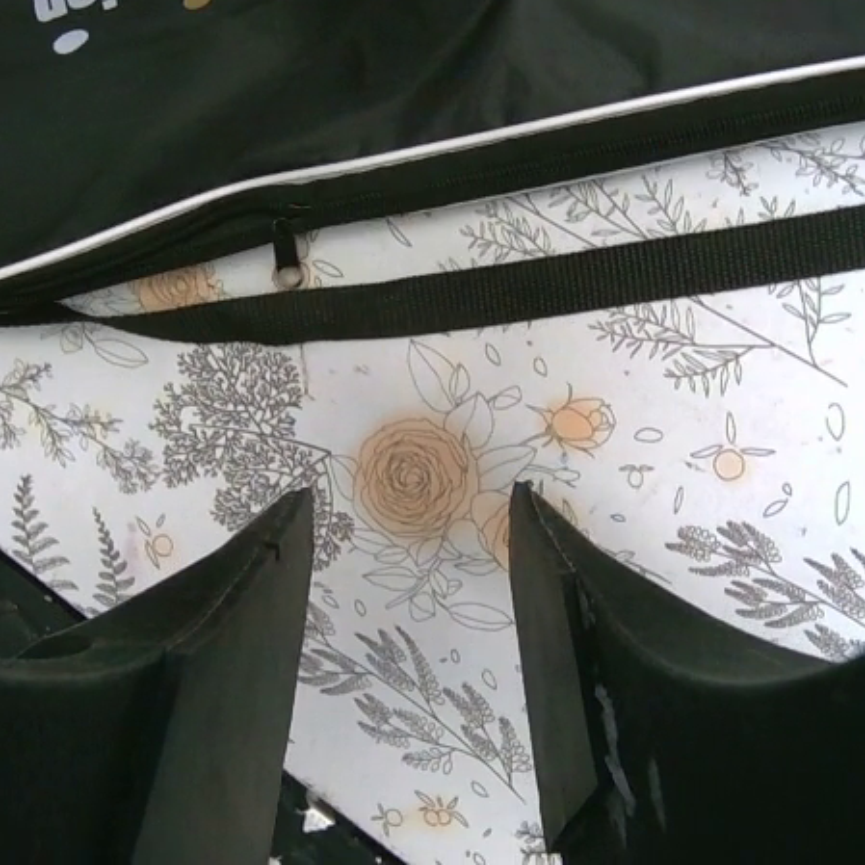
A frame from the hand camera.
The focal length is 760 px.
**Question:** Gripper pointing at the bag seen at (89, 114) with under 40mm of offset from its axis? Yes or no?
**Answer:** No.

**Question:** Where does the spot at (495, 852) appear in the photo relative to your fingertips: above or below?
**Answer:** The spot at (495, 852) appears below the fingertips in the photo.

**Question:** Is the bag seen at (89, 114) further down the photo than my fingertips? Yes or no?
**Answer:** No.

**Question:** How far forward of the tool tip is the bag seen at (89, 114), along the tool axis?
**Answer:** 132mm in the pointing direction.

